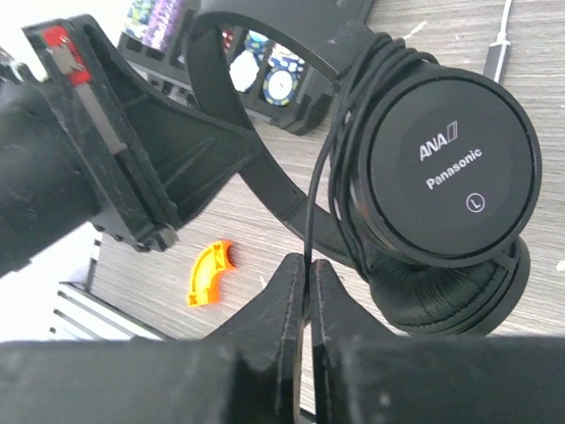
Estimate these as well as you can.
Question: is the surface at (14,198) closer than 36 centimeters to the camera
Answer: yes

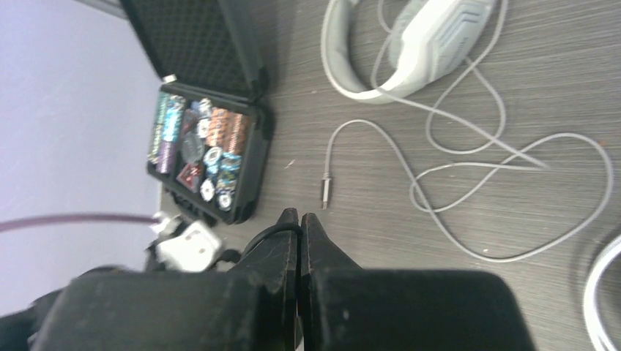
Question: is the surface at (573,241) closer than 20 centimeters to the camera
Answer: no

